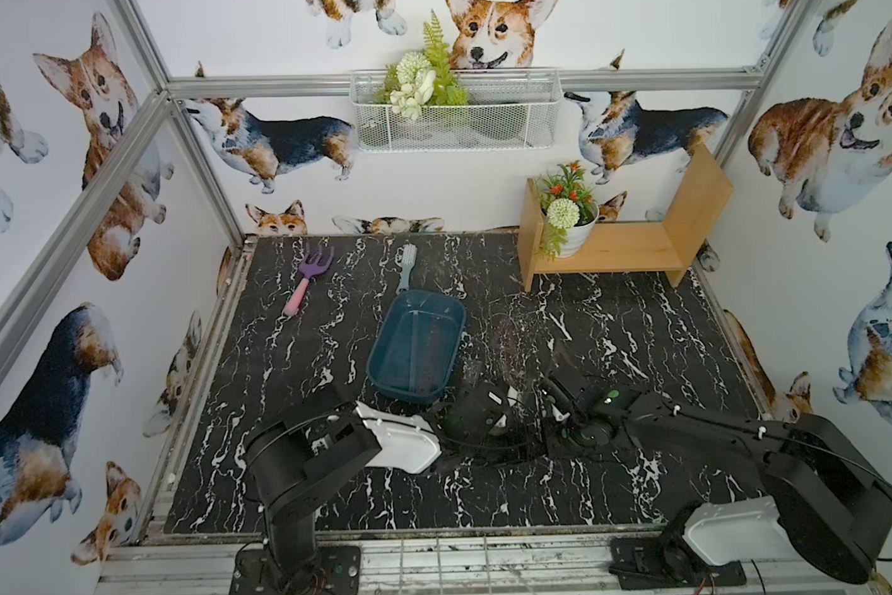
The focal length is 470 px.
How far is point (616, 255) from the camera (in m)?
1.098
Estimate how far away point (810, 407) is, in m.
0.875
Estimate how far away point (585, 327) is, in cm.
105.9
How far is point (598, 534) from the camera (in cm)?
79.8
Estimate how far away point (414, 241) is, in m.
1.229
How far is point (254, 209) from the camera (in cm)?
120.7
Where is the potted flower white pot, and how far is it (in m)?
(569, 206), 0.961 m
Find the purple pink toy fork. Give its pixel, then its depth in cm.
(310, 268), 117.5 cm
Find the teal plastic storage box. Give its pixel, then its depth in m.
(417, 341), 1.029 m
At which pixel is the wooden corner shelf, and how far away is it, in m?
(701, 192), 0.958 m
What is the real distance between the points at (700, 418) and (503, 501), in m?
0.407
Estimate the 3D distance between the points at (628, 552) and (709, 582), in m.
0.123
